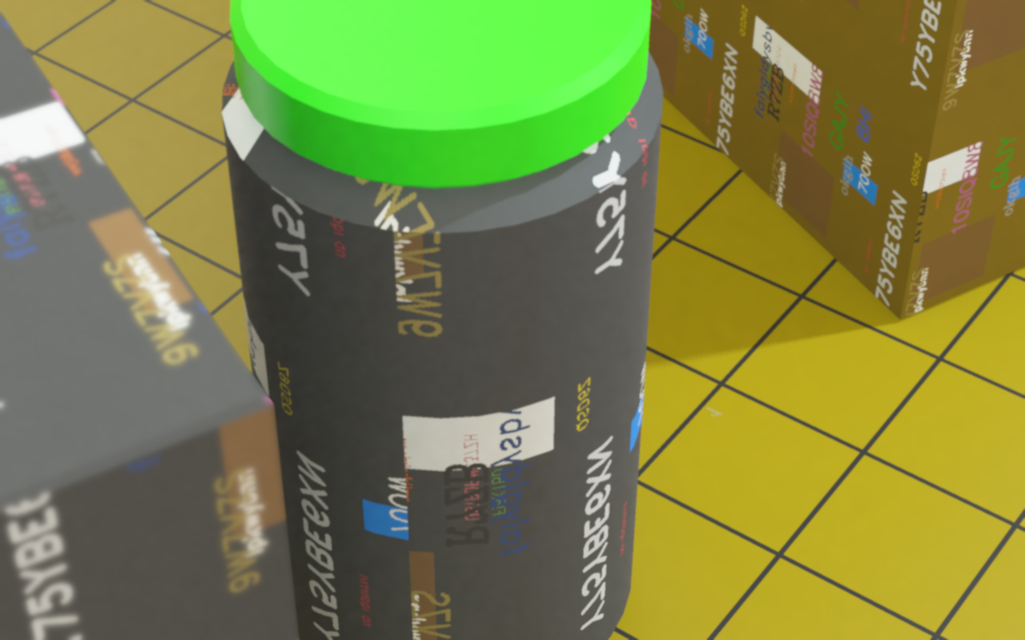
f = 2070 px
Query: Give me the depth of pixel (x=842, y=39).
(a) 47.7 centimeters
(b) 130.3 centimeters
(c) 215.2 centimeters
(d) 78.9 centimeters
Result: (a) 47.7 centimeters
Query: What's the distance to pixel (x=30, y=261) from the camera position?
(a) 53.9 centimeters
(b) 19.6 centimeters
(c) 32.5 centimeters
(d) 11.8 centimeters
Result: (b) 19.6 centimeters
Query: From the camera's point of view, which is nearer: pixel (x=204, y=532) or pixel (x=863, y=107)?
(a) pixel (x=863, y=107)
(b) pixel (x=204, y=532)
Result: (b) pixel (x=204, y=532)
Query: Hey, which is nearer the camera, pixel (x=592, y=278) or pixel (x=746, y=116)?
(a) pixel (x=592, y=278)
(b) pixel (x=746, y=116)
Result: (a) pixel (x=592, y=278)
